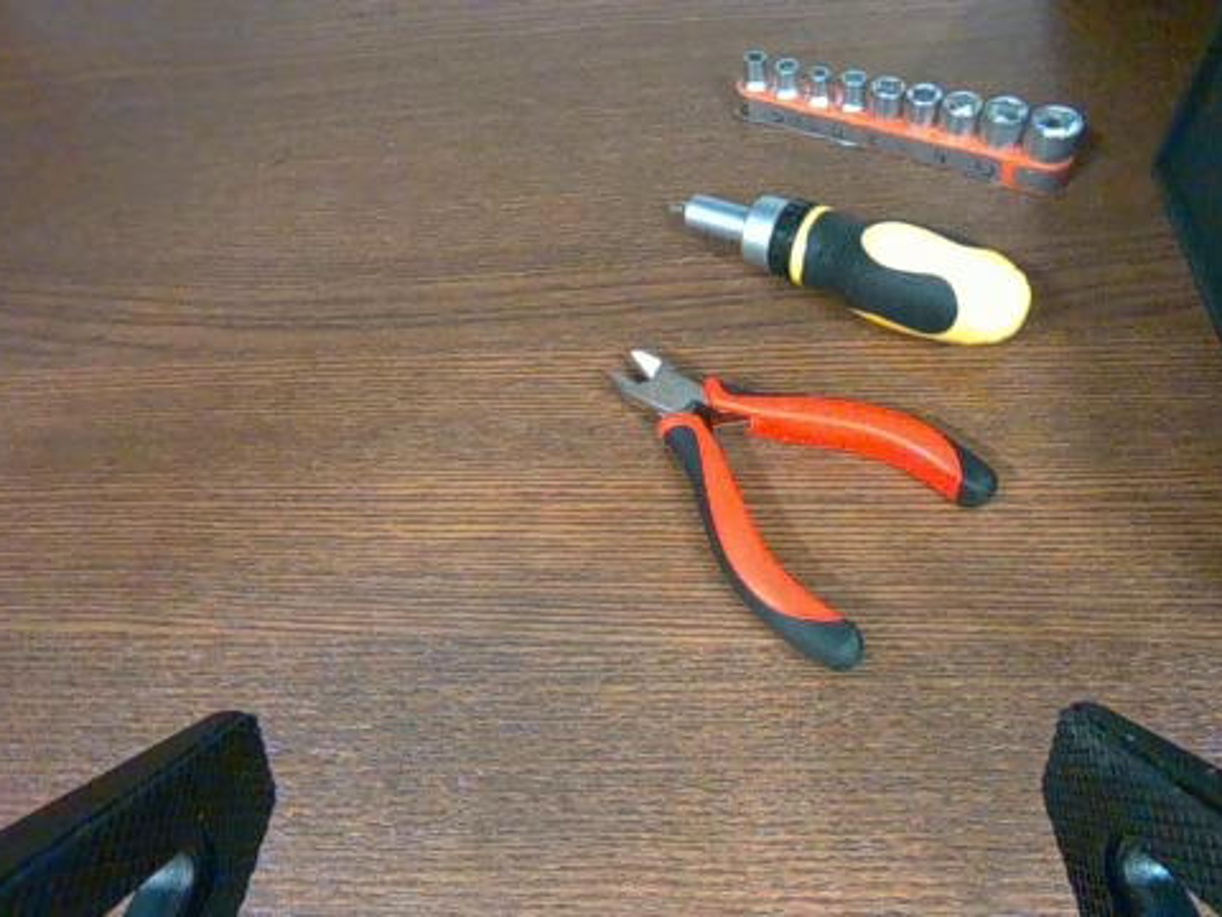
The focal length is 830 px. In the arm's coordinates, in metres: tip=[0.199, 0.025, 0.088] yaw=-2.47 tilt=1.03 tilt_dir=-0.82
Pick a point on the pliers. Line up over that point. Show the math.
Pliers: at (861, 429)
Spot straight below the gripper: (713, 864)
Error right in the image: about 0.043 m
Error up in the image: about 0.104 m
Image right, in the arm's axes = (cos(yaw), sin(yaw)) = (cos(-2.47), sin(-2.47)) = (-0.783, -0.622)
Image up, in the arm's axes = (-sin(yaw), cos(yaw)) = (0.622, -0.783)
Move = error right * image right + error up * image up = 0.043 * (-0.783, -0.622) + 0.104 * (0.622, -0.783) = (0.031, -0.108) m
Goal = tip + move = (0.199, 0.025) + (0.031, -0.108) = (0.230, -0.083) m
Length of the move = sqrt(0.031^2 + (-0.108)^2) = 0.112 m
Lined up to begin with (within 0.02 m)? 0.112 >= 0.02, so no
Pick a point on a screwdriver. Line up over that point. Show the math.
Screwdriver: at (920, 281)
Spot straight below the gripper: (713, 864)
Error right in the image: about 0.062 m
Error up in the image: about 0.141 m
Image right, in the arm's axes = (cos(yaw), sin(yaw)) = (cos(-2.47), sin(-2.47)) = (-0.783, -0.622)
Image up, in the arm's axes = (-sin(yaw), cos(yaw)) = (0.622, -0.783)
Move = error right * image right + error up * image up = 0.062 * (-0.783, -0.622) + 0.141 * (0.622, -0.783) = (0.039, -0.149) m
Goal = tip + move = (0.199, 0.025) + (0.039, -0.149) = (0.238, -0.124) m
Length of the move = sqrt(0.039^2 + (-0.149)^2) = 0.154 m
Lined up to begin with (within 0.02 m)? 0.154 >= 0.02, so no
